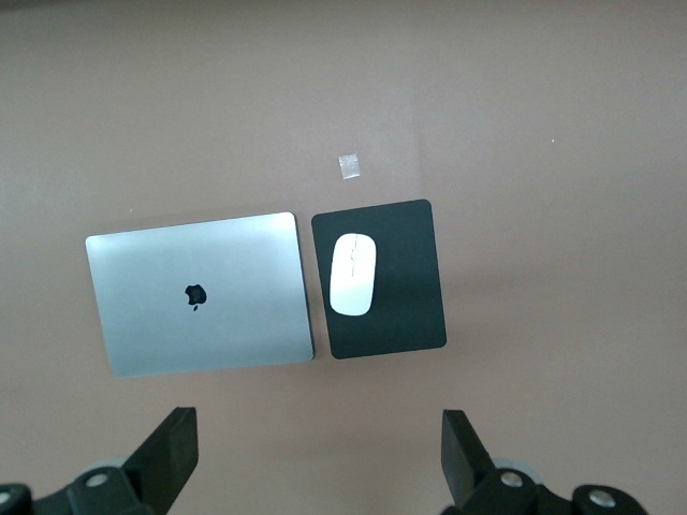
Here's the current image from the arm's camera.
What's the depth of pixel (x=590, y=336) in this frame? Approximately 568 mm
What's the depth of pixel (x=224, y=275) in this frame? Approximately 581 mm
What's the depth of pixel (x=214, y=409) in this frame? Approximately 620 mm
What's the depth of pixel (x=244, y=500) in this frame? Approximately 638 mm
What's the depth of pixel (x=478, y=281) in this frame? Approximately 568 mm
